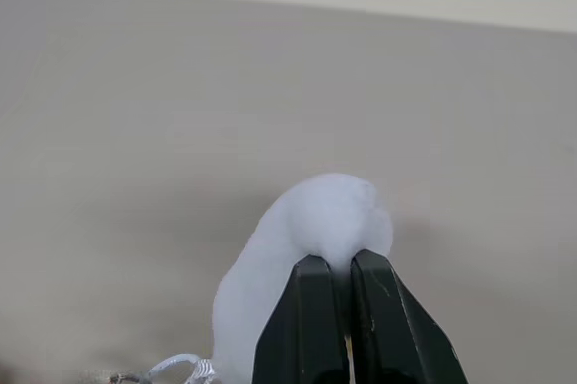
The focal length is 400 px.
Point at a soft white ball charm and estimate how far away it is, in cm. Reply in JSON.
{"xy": [312, 226], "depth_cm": 9.6}
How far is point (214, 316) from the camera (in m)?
0.118
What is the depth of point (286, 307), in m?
0.074
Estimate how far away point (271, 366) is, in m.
0.065
